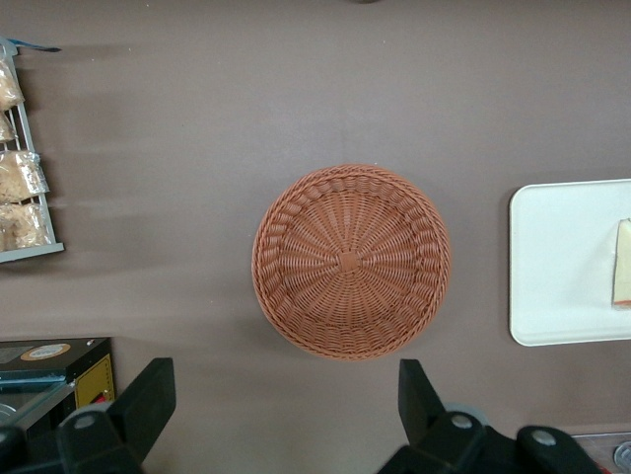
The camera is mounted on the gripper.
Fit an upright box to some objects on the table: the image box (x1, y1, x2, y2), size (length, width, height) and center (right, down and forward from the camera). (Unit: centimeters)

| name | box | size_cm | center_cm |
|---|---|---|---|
| round wicker basket | [252, 165, 451, 360] | [28.3, 28.0, 5.6] | [5.2, 3.9, 58.6] |

